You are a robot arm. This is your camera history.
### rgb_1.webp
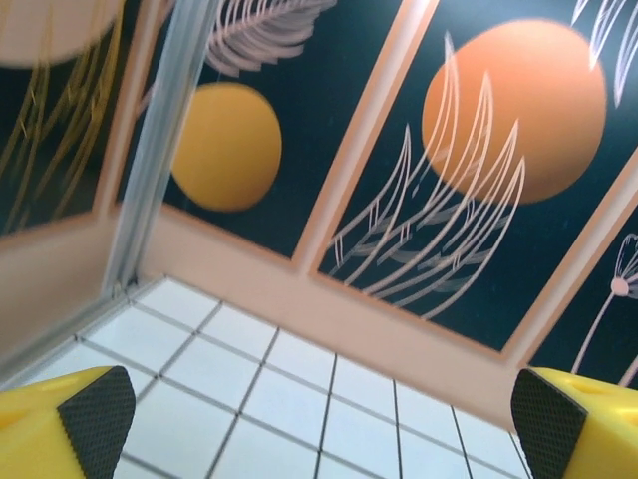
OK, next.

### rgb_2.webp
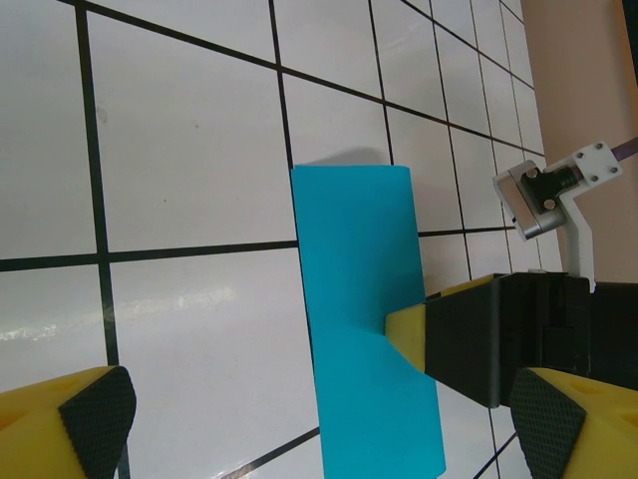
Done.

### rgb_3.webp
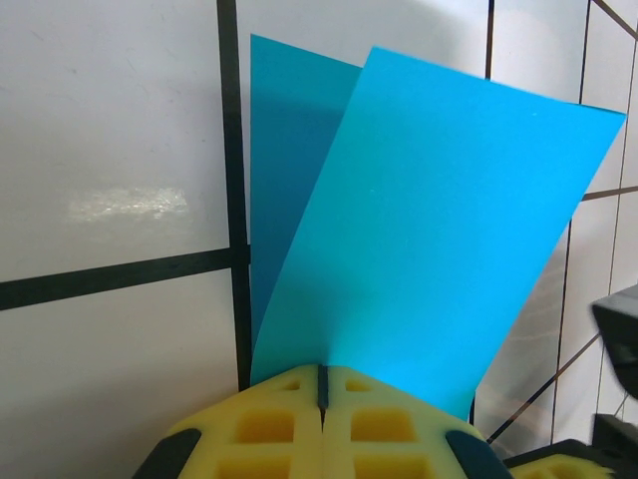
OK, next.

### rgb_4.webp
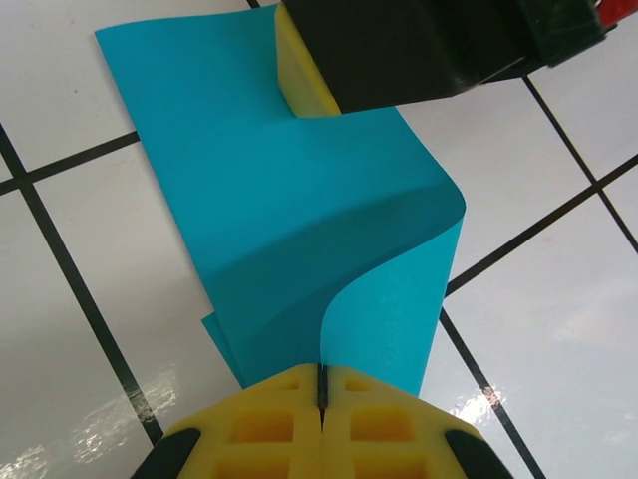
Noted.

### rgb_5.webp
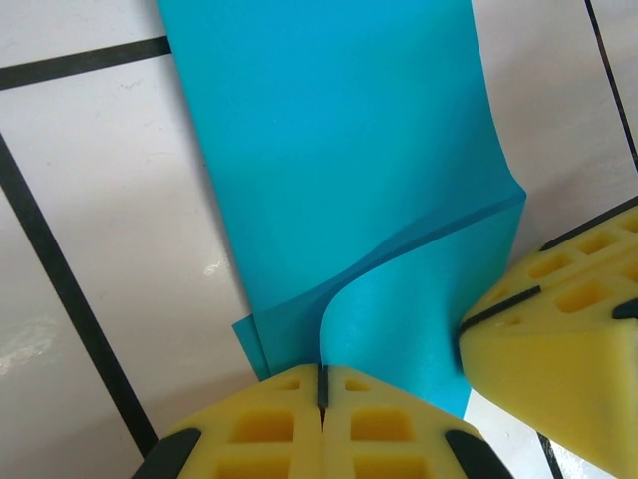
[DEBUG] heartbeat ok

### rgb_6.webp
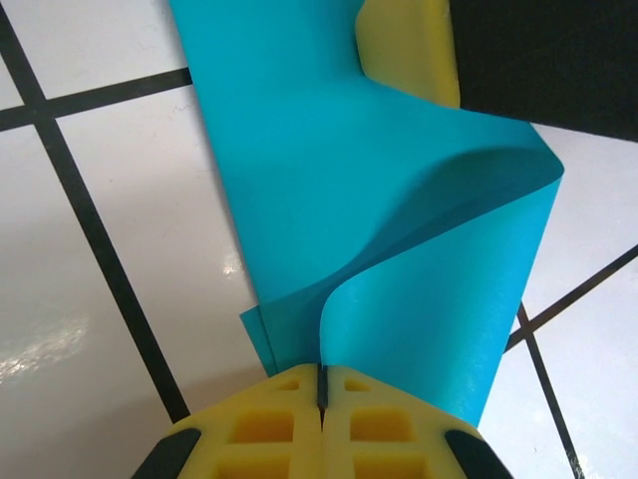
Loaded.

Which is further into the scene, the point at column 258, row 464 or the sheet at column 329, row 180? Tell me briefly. The sheet at column 329, row 180 is farther.
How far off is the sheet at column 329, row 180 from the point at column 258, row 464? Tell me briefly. ~65 millimeters
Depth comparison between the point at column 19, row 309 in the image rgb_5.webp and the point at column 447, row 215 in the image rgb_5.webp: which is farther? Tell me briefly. The point at column 447, row 215 in the image rgb_5.webp is farther.
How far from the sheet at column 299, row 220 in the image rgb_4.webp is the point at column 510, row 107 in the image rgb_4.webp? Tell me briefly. Close to 112 millimeters.
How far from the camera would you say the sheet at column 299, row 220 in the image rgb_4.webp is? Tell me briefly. The camera is 137 millimeters from the sheet at column 299, row 220 in the image rgb_4.webp.
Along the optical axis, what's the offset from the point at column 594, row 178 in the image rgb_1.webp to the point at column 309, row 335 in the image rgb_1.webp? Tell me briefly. By about 115 millimeters.
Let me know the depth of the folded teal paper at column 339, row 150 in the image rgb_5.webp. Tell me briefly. Close to 101 millimeters.
